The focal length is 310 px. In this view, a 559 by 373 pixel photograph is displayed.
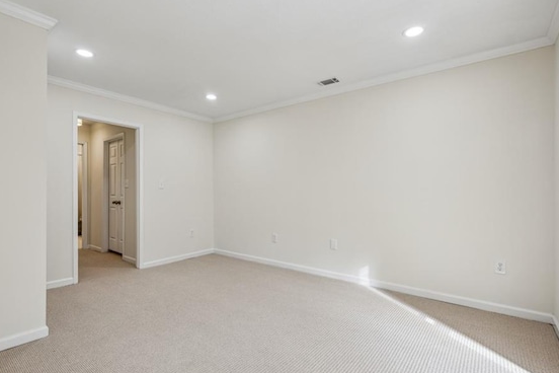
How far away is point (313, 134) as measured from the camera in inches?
168

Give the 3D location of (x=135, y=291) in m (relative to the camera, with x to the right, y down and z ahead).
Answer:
(-1.64, 1.19, 3.38)

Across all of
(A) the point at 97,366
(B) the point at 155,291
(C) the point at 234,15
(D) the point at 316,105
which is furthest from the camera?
(D) the point at 316,105

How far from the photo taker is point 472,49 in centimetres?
296

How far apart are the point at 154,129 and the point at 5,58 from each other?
247 centimetres

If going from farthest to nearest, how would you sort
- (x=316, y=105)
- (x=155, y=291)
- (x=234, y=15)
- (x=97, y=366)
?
1. (x=316, y=105)
2. (x=155, y=291)
3. (x=234, y=15)
4. (x=97, y=366)

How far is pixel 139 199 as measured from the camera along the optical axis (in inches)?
173

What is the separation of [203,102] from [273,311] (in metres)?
3.13

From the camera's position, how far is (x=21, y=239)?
218 centimetres

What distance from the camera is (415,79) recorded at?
3429 mm

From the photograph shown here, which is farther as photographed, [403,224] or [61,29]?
[403,224]

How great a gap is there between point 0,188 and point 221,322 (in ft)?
6.37

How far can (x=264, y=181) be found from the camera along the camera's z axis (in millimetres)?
4803

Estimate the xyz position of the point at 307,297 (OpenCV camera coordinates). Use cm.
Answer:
(29, 119, 329)

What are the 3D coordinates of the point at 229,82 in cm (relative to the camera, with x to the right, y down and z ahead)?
(-61, -125, 373)

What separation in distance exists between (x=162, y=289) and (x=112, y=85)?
2.56m

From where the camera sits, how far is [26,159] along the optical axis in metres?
2.21

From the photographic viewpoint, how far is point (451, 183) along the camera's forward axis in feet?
10.4

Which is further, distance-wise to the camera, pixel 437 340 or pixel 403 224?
pixel 403 224

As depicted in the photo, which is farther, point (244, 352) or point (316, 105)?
point (316, 105)

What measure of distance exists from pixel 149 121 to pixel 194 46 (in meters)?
2.13

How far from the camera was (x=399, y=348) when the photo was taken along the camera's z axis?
2234 mm

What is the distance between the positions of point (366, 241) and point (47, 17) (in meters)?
3.72
